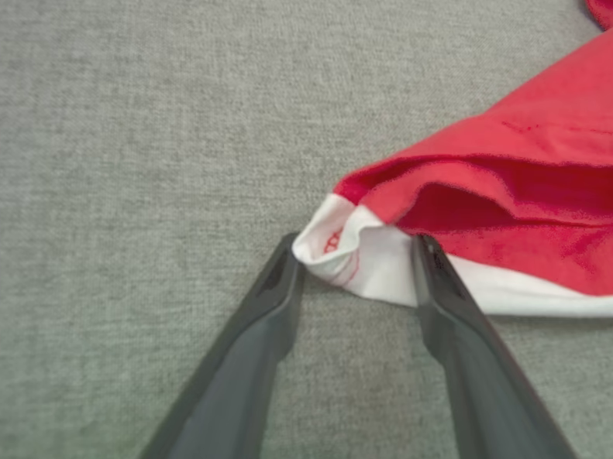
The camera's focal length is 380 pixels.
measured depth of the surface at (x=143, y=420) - 7.9 cm
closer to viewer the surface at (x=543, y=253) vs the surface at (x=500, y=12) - the surface at (x=543, y=253)
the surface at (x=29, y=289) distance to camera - 8.4 cm
